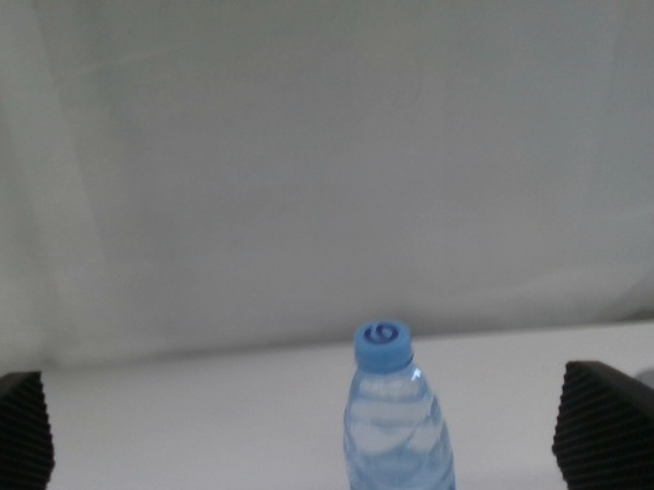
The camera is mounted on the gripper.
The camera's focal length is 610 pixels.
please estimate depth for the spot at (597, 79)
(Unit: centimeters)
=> The camera sees the spot at (597, 79) at a depth of 53.4 centimeters.
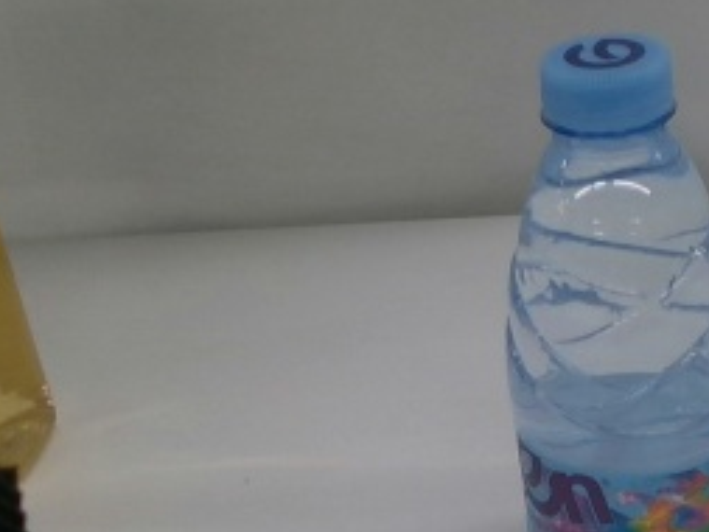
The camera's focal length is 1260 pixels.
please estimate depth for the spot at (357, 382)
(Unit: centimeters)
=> The camera sees the spot at (357, 382) at a depth of 49.1 centimeters.
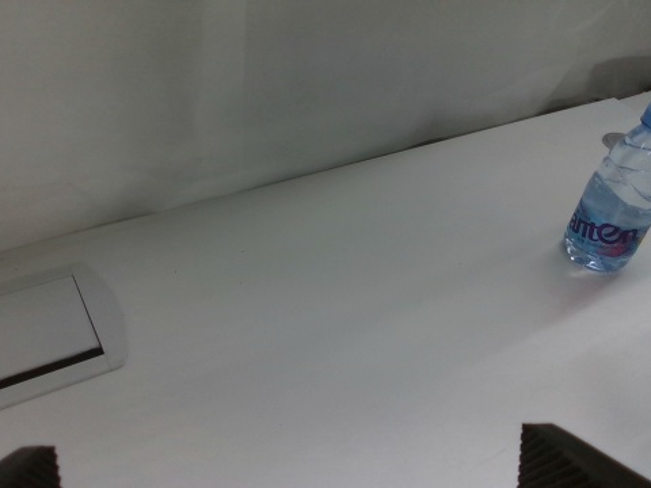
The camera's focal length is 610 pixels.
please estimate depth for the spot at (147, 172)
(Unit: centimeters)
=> The camera sees the spot at (147, 172) at a depth of 53.4 centimeters.
